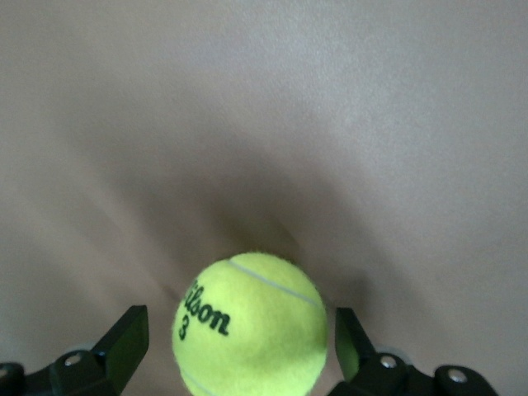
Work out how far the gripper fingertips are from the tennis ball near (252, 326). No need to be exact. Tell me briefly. 46 mm in a straight line.
